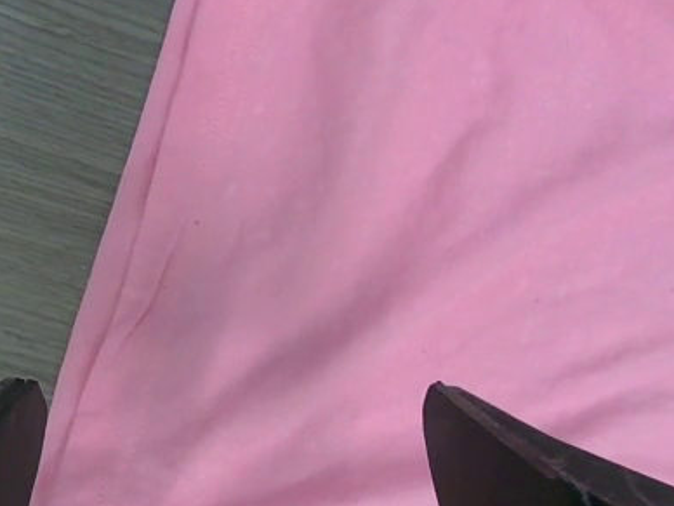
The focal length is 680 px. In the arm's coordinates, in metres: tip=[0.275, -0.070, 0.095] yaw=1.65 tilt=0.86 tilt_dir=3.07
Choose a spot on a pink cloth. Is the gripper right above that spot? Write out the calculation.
Pink cloth: at (468, 141)
Where the gripper would land: (193, 362)
Offset right in the picture ≈ 0.096 m
Offset up in the picture ≈ 0.076 m
Picture right, in the arm's axes = (cos(yaw), sin(yaw)) = (cos(1.65), sin(1.65)) = (-0.079, 0.997)
Picture up, in the arm's axes = (-sin(yaw), cos(yaw)) = (-0.997, -0.079)
Move = offset right × picture right + offset up × picture up = 0.096 × (-0.079, 0.997) + 0.076 × (-0.997, -0.079) = (-0.083, 0.090) m
Goal = tip + move = (0.275, -0.070) + (-0.083, 0.090) = (0.192, 0.020) m
Length of the move = √((-0.083)² + 0.090²) = 0.122 m
Lined up (within 0.02 m)? 0.122 ≥ 0.02, so no
